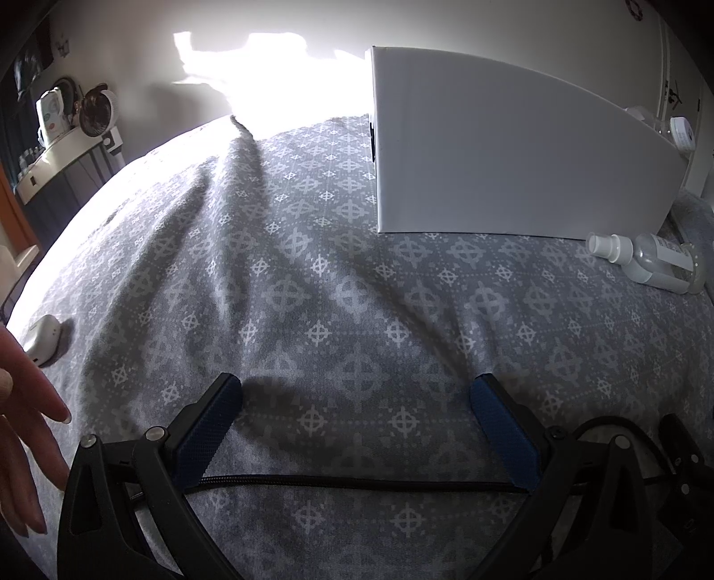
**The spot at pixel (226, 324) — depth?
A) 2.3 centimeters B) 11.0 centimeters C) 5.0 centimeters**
B) 11.0 centimeters

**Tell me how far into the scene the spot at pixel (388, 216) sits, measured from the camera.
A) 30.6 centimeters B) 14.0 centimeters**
B) 14.0 centimeters

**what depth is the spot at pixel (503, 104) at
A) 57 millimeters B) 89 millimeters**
B) 89 millimeters

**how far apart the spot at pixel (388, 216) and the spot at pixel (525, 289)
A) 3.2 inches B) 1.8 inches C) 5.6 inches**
A) 3.2 inches

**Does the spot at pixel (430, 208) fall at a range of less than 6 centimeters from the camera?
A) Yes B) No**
B) No

